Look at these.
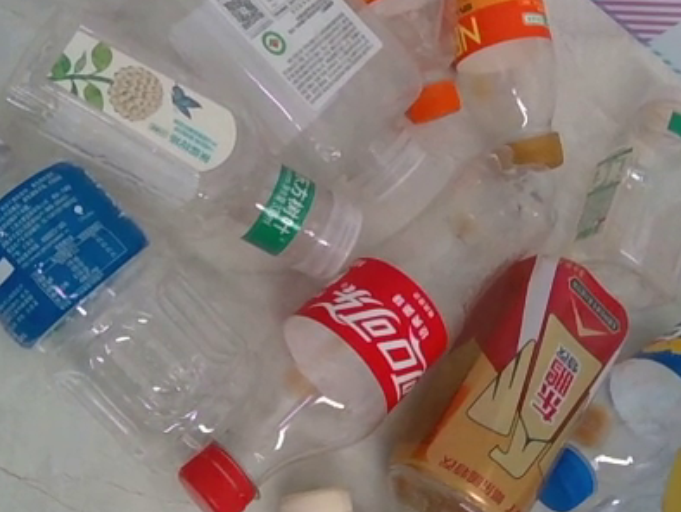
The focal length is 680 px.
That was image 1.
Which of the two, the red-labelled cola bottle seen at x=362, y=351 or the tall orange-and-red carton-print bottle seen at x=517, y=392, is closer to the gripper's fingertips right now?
red-labelled cola bottle

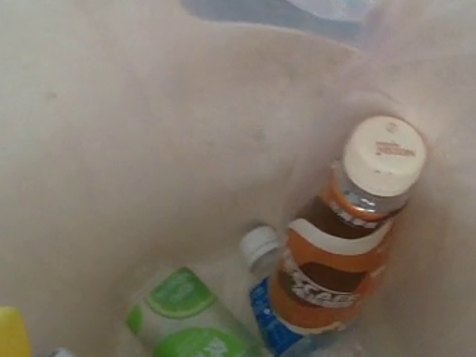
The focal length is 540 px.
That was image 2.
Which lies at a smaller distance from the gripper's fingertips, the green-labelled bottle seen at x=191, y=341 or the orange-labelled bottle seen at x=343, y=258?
orange-labelled bottle

